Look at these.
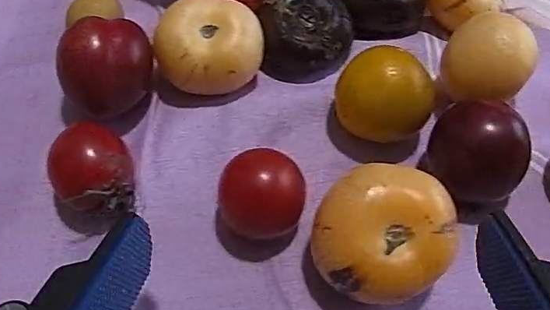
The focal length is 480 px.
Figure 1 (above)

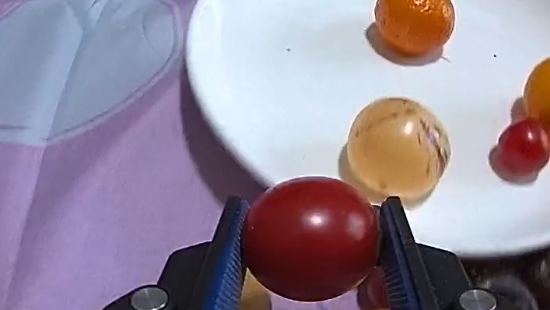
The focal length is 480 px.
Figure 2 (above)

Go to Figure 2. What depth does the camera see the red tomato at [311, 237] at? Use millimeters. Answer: 100
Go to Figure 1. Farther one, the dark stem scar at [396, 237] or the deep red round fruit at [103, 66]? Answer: deep red round fruit
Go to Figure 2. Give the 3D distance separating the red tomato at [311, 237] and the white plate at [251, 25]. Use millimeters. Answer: 199
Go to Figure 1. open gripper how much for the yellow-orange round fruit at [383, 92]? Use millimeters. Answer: 38
